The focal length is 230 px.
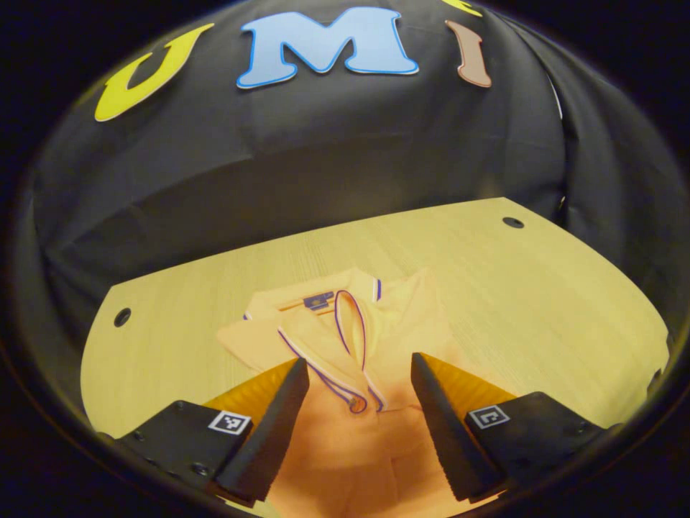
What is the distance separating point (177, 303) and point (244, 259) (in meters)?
0.16

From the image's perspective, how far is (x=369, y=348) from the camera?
0.21 m

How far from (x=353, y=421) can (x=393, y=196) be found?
18.85 inches

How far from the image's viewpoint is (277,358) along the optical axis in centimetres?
20.2

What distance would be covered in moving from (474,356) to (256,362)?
22.1 cm

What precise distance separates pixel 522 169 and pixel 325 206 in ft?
2.04

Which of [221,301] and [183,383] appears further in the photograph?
[221,301]

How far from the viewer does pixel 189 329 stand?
25.7 centimetres

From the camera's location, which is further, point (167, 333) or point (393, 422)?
point (167, 333)

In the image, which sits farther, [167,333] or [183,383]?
[167,333]

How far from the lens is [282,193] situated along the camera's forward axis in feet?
1.42

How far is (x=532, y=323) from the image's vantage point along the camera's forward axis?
0.20m

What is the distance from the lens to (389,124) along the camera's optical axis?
1.306 ft

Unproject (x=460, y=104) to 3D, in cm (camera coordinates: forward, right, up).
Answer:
(38.7, 27.6, 43.4)

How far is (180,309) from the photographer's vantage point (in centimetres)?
29.2

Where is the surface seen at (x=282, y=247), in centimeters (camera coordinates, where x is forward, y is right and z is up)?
(42.2, -11.7, 2.6)

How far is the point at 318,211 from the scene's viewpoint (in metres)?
0.47

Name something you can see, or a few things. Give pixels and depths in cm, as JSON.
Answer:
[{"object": "small dark purple neck label", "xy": [318, 299], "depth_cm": 28.5}, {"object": "wooden table", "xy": [543, 302], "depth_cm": 22.5}, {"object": "collar", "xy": [309, 353], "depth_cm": 19.8}, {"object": "orange polo shirt", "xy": [334, 338], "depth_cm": 21.6}]
